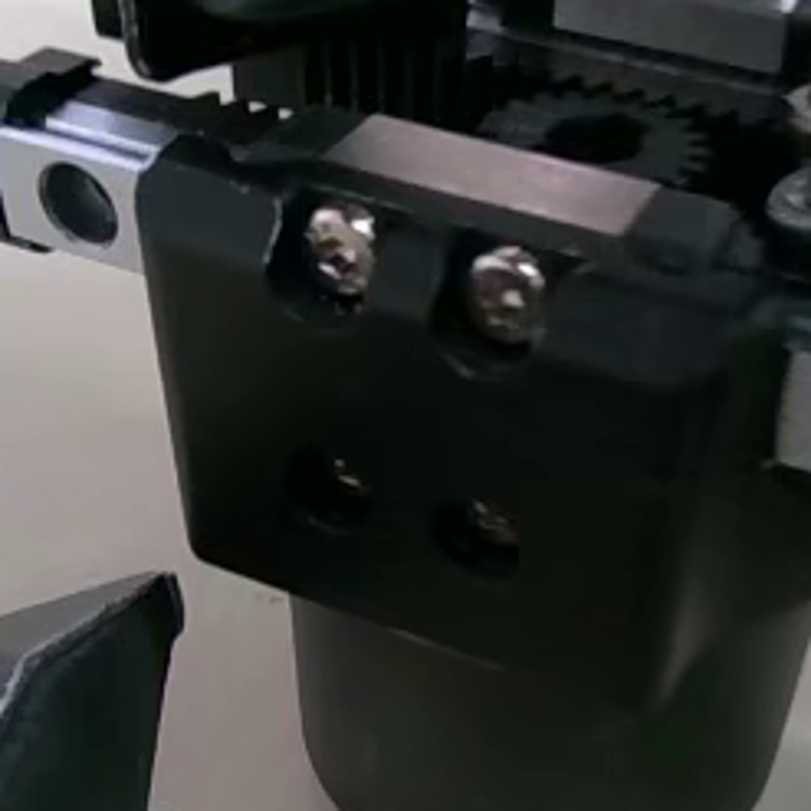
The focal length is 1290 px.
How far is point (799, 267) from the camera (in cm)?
7.7
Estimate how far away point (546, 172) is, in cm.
7.6
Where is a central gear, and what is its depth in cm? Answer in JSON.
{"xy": [632, 136], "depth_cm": 9.4}
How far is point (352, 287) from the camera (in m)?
0.075
